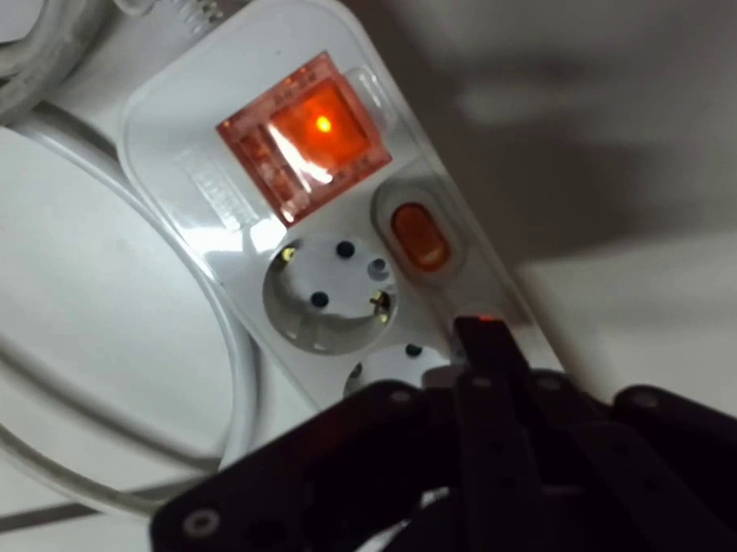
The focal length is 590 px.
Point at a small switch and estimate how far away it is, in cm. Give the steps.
Location: (419, 236)
Edge pixels: (400, 207), (439, 269)
Apparent size = √((439 - 400)² + (269 - 207)²) = 73 px
Physical size ≈ 2.2 cm
Depth = focal length · physical size / apparent size = 590 · 2.2 / 73 = 17.8 cm
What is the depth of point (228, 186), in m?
0.160
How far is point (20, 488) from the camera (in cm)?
24.1
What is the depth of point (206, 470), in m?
0.240
